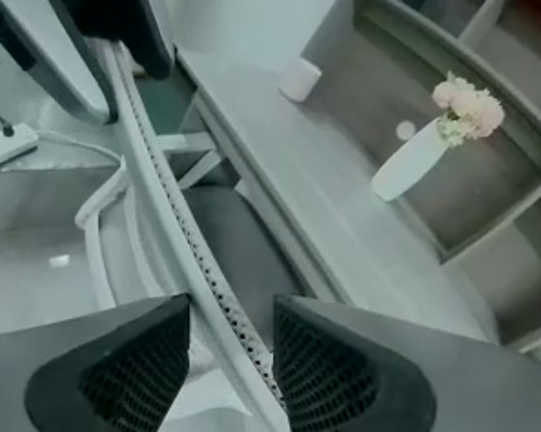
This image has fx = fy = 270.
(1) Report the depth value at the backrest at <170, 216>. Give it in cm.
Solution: About 10.8 centimetres.
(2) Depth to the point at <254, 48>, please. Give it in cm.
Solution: I'd estimate 93.5 centimetres.
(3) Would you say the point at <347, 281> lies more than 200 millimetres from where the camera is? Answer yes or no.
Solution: yes
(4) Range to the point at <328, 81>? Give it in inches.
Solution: Estimated at 29.5 inches.
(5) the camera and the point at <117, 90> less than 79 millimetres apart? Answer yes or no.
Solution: no
